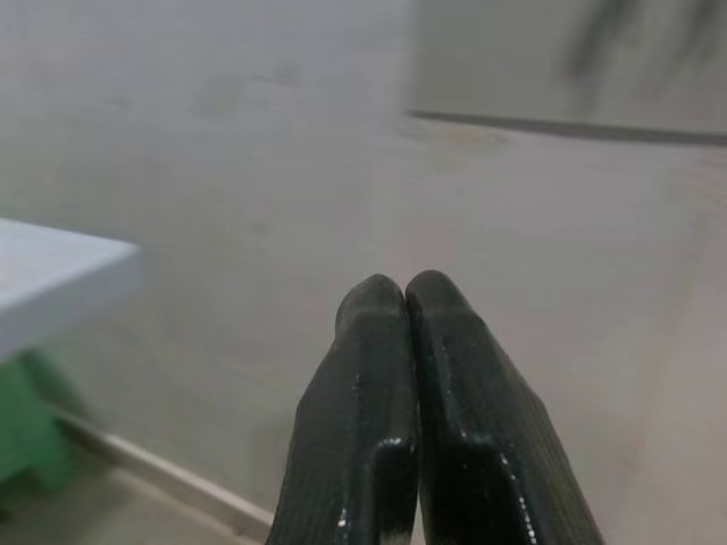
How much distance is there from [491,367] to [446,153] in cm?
42.2

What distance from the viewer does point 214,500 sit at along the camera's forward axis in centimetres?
90.4

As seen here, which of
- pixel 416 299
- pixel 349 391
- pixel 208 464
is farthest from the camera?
pixel 208 464

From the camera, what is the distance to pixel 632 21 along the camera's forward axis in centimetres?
35.0

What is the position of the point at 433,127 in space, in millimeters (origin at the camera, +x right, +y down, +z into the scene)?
(69, -140, 458)

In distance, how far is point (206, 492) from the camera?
0.91 metres

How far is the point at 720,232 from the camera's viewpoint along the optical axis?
379 millimetres

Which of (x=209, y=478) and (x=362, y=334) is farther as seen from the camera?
(x=209, y=478)

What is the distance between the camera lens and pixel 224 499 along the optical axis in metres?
0.89

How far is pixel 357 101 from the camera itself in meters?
0.49

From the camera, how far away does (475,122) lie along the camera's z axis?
0.44 meters

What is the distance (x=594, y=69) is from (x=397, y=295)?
378mm

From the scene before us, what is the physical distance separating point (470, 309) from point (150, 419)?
988 millimetres

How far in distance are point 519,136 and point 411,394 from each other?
1.342 feet

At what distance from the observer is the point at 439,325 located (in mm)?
72

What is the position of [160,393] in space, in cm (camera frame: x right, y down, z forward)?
(-38.6, 23.9, 86.7)

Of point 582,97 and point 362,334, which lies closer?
point 362,334

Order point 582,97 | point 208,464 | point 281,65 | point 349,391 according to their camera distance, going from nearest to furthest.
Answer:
point 349,391 < point 582,97 < point 281,65 < point 208,464

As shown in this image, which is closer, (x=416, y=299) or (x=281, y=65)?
(x=416, y=299)

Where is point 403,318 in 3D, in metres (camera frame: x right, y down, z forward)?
(0.007, 0.009, 0.078)

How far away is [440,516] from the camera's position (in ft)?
0.21

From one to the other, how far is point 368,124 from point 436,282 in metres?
0.43

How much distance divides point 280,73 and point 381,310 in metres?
0.51
